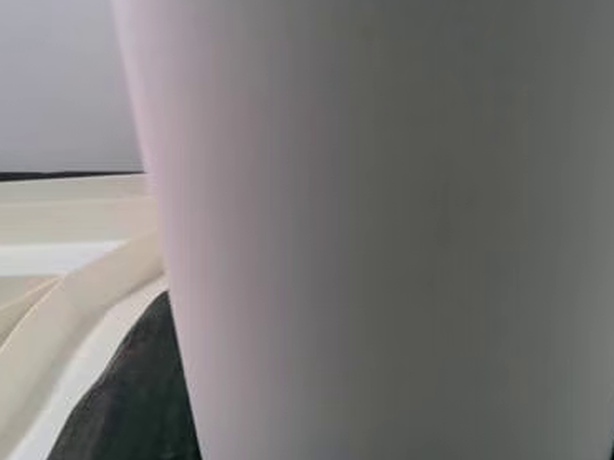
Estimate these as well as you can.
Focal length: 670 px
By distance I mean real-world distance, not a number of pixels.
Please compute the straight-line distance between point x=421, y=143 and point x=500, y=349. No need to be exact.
The distance from point x=421, y=143 to point x=500, y=349 is 2 cm.
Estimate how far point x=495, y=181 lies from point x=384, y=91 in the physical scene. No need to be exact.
A straight line from point x=384, y=91 to point x=495, y=181 would be 1 cm long.
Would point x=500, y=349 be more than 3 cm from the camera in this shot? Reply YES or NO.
YES
